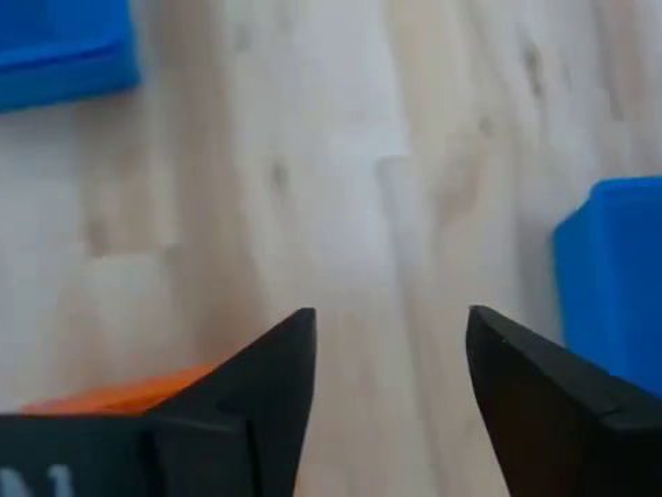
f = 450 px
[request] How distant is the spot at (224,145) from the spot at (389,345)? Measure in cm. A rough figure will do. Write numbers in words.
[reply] fourteen centimetres
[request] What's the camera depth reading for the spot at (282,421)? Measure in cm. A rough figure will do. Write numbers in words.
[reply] seven centimetres
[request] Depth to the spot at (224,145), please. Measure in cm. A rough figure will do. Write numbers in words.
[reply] twenty-five centimetres
